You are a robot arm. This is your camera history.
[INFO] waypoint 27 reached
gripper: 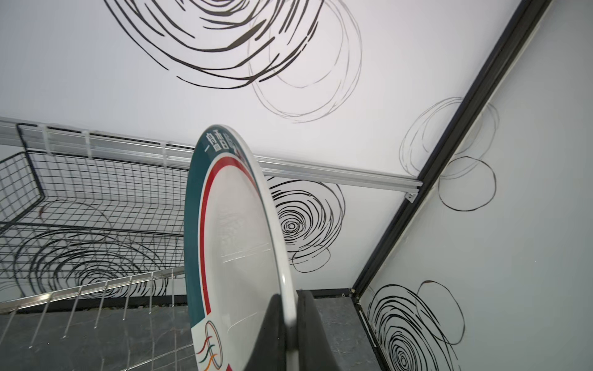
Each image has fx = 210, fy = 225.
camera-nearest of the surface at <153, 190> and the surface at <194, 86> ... the surface at <194, 86>
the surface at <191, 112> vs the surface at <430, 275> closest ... the surface at <191, 112>
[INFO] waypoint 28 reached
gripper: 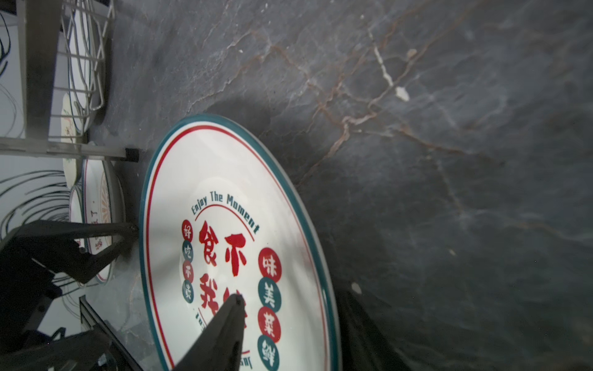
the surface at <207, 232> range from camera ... 153 millimeters
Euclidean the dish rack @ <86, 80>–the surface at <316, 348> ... 501 millimeters
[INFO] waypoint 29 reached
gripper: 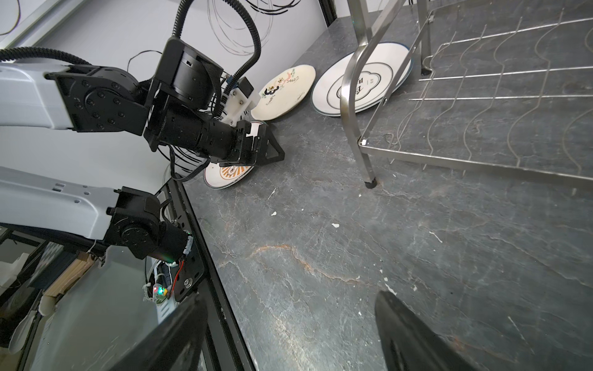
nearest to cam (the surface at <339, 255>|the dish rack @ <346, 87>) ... the dish rack @ <346, 87>
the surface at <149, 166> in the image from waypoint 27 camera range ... 374 millimeters
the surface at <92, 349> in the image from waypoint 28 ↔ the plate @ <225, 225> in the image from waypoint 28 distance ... 95 millimeters
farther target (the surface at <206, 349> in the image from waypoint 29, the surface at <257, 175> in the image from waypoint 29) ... the surface at <257, 175> in the image from waypoint 29
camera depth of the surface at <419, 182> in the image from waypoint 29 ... 267 millimeters
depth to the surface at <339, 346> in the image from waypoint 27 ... 568 millimeters
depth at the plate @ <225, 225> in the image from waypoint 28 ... 138 millimeters
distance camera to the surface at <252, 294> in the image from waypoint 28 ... 125 millimeters
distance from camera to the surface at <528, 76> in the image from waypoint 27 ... 379 millimeters
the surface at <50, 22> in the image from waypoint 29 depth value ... 408 millimeters
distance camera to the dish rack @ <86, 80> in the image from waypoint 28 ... 352 millimeters
